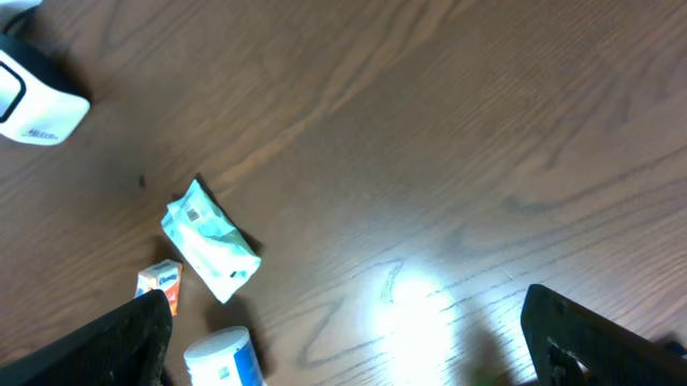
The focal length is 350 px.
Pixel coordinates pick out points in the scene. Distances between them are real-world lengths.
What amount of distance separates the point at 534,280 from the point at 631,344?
0.338 metres

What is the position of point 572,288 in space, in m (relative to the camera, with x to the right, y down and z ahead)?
(0.237, 0.100, 0.353)

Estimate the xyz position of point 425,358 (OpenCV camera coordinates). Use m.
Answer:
(0.098, 0.192, 0.397)

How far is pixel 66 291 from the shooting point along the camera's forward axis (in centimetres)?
50.1

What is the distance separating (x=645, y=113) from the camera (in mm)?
319

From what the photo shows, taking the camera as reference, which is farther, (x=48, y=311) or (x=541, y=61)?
(x=48, y=311)

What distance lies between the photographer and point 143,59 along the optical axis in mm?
424

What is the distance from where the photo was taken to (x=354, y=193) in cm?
38.9

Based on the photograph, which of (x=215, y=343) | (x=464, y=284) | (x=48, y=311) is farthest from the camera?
(x=48, y=311)

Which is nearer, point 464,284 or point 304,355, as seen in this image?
point 464,284

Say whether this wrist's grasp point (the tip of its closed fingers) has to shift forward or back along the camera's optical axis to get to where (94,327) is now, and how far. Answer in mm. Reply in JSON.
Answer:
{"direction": "back", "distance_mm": 21}

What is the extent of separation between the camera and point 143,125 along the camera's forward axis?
0.437 meters

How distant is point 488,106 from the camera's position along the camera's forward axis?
34.7 centimetres

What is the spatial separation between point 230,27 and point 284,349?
0.391 meters

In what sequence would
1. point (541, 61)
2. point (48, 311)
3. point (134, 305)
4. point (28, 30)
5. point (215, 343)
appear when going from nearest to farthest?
point (134, 305) → point (541, 61) → point (215, 343) → point (28, 30) → point (48, 311)

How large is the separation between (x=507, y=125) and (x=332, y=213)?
0.670 feet

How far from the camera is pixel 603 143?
32.9 cm

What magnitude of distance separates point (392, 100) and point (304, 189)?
0.454ft

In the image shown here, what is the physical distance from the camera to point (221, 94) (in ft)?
1.338

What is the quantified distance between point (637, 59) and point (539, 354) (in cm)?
35.6

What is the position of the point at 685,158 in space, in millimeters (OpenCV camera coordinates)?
(317, -31, 317)

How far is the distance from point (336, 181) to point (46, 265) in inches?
17.86

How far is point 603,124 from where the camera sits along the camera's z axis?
32.7cm

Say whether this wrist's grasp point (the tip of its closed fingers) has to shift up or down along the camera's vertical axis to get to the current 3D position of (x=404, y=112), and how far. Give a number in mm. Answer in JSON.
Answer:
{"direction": "up", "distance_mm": 118}

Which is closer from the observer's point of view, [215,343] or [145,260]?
[215,343]

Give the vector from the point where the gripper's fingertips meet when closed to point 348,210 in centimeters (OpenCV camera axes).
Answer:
(0.9, -1.3, 29.8)

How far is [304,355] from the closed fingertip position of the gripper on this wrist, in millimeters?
378
